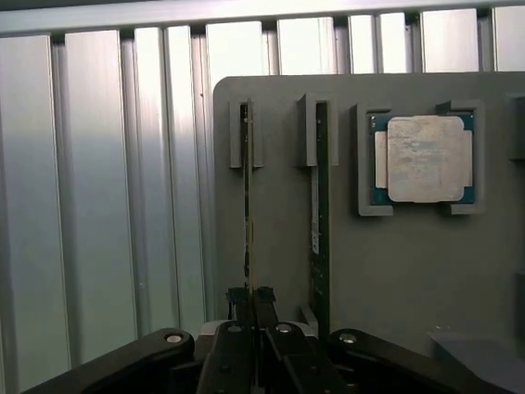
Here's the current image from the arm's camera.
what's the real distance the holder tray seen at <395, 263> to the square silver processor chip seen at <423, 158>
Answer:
59 millimeters
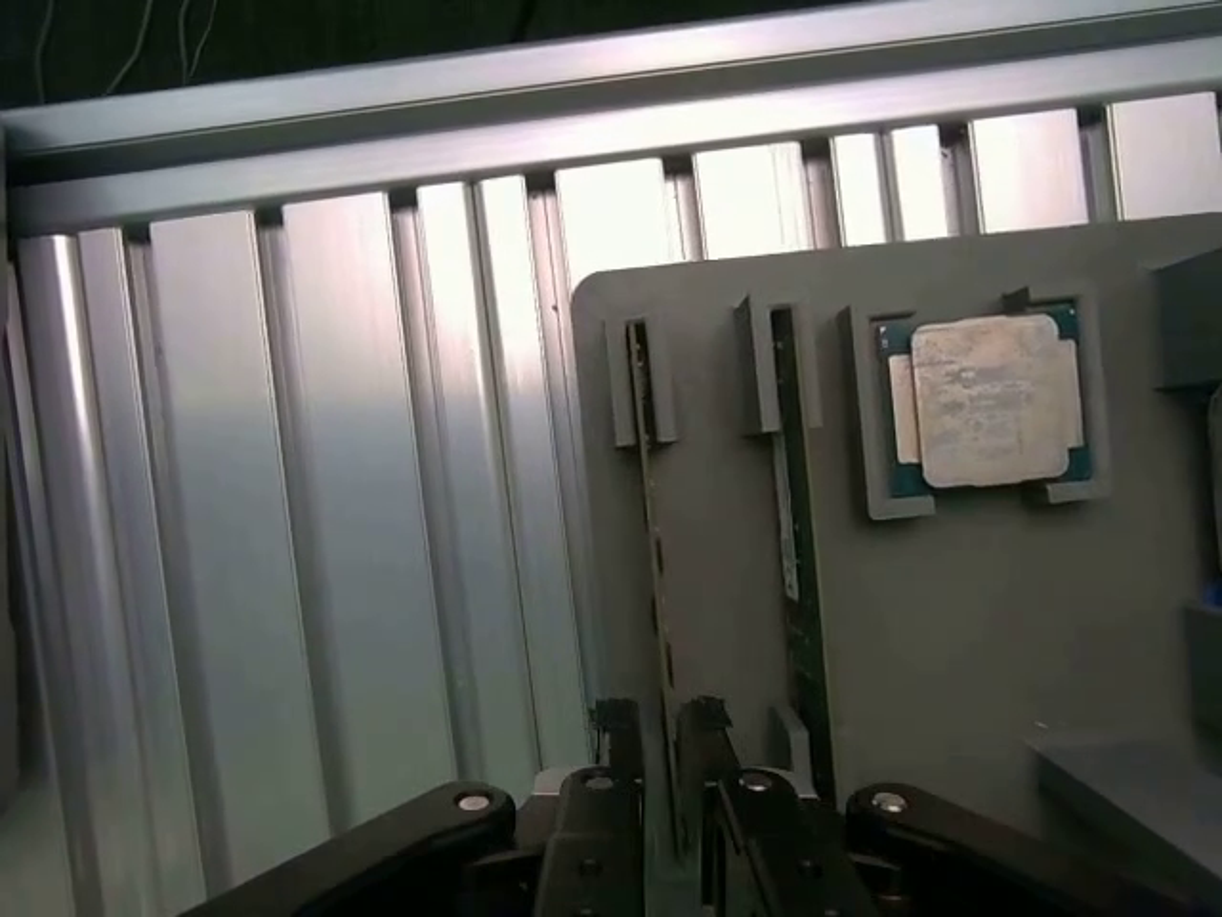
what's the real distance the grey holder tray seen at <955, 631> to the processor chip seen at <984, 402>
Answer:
64 millimeters
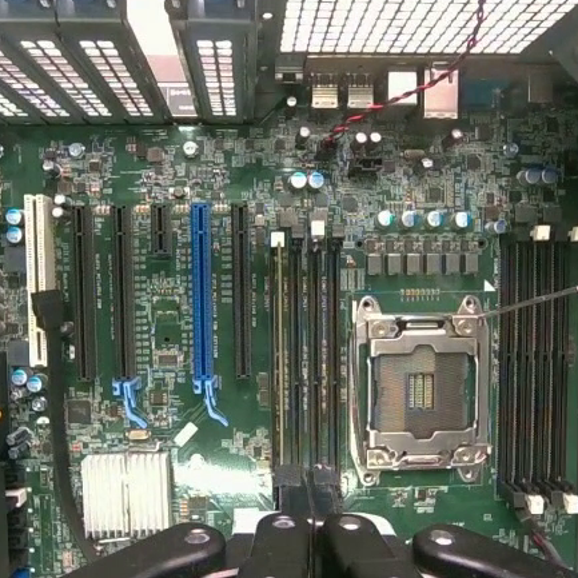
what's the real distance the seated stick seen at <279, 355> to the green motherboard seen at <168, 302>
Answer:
65 millimeters
